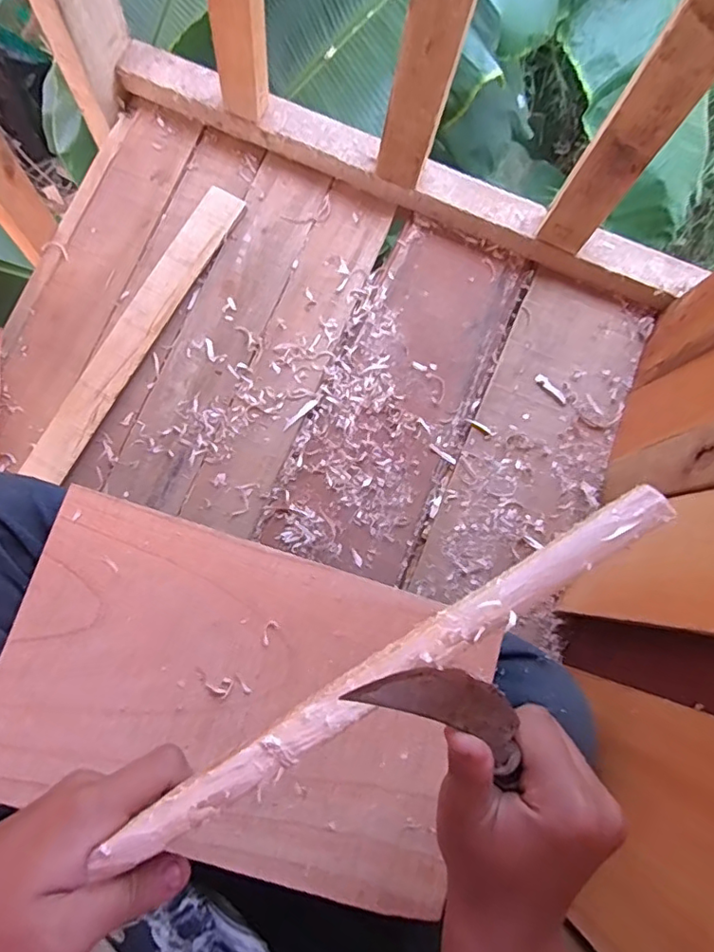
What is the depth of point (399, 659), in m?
0.21
